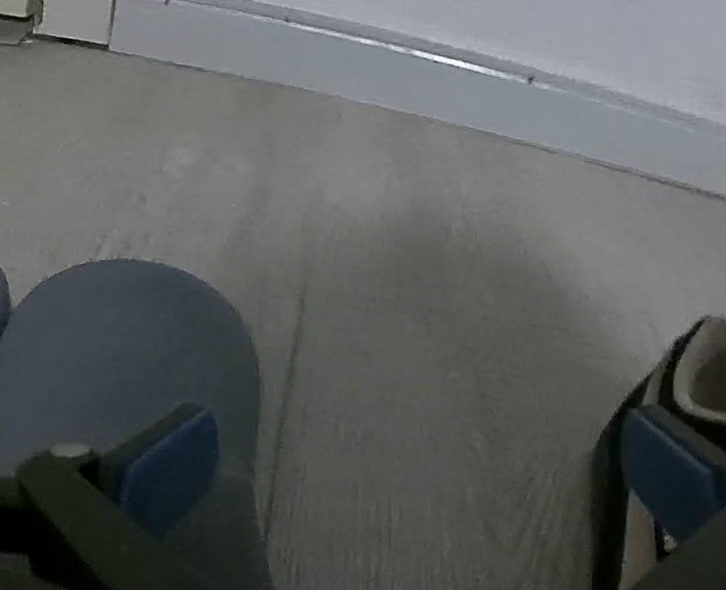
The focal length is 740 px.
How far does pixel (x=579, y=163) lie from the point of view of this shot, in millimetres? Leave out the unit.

545

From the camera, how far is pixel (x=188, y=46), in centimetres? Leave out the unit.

51.8

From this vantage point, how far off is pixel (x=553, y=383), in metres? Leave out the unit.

0.342

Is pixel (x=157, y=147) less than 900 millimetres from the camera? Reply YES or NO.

YES

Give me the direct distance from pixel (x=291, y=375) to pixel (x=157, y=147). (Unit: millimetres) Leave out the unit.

196

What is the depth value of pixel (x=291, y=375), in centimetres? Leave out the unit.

31.1

